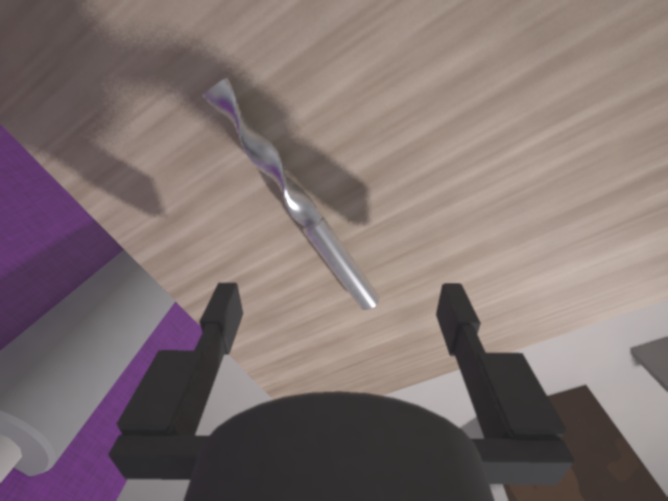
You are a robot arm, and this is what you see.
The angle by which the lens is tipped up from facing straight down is 29 deg.
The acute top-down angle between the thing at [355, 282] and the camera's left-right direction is 57 deg.
